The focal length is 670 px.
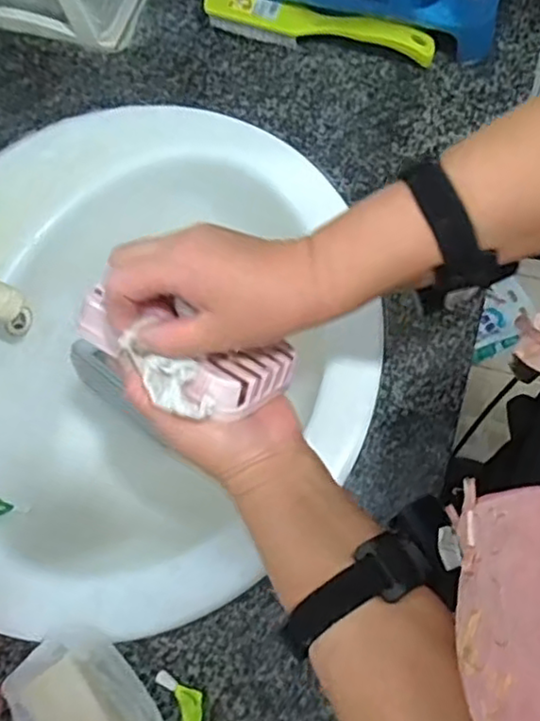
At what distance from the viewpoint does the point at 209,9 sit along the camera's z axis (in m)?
0.702

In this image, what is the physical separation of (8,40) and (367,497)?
23.86 inches

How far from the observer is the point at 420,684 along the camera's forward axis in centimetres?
31.5

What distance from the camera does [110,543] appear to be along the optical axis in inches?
24.12

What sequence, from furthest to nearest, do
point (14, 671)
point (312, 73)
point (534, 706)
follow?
point (312, 73) → point (14, 671) → point (534, 706)

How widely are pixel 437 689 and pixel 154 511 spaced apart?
1.295 feet

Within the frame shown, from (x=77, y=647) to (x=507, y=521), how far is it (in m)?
0.389

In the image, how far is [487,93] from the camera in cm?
66.3

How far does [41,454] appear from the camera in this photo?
66.3cm

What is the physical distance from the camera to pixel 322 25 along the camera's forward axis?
686 mm

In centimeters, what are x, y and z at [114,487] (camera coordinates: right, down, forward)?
(-14.4, 12.5, 67.8)

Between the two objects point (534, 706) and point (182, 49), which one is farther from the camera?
point (182, 49)

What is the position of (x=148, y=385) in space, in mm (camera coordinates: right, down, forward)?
(-65, 15, 395)

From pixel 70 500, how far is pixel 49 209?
0.274 metres

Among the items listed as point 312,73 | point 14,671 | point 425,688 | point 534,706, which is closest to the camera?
point 534,706

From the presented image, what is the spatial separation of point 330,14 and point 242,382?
46.4 cm

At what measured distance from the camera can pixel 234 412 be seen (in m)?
0.403

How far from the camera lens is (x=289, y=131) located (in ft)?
2.234

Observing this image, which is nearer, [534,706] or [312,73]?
[534,706]

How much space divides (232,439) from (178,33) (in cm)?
52.1

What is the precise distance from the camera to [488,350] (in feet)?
4.346

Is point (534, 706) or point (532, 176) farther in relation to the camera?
point (532, 176)

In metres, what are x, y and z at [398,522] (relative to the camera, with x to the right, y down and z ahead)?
(0.082, 0.101, 0.404)
